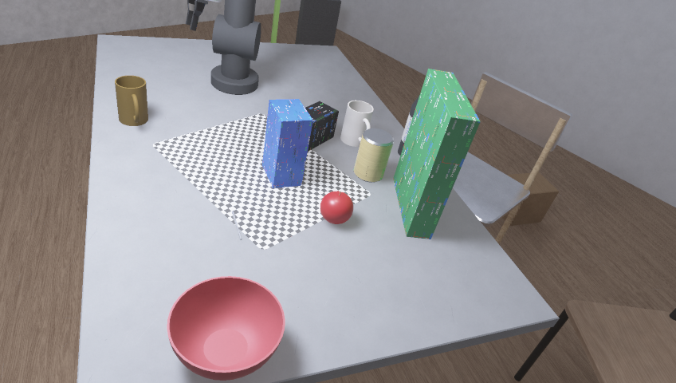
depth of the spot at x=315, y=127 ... 115 centimetres
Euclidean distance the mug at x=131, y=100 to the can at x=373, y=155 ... 57 centimetres
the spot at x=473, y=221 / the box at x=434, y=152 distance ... 27 centimetres
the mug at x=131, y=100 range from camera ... 109 centimetres
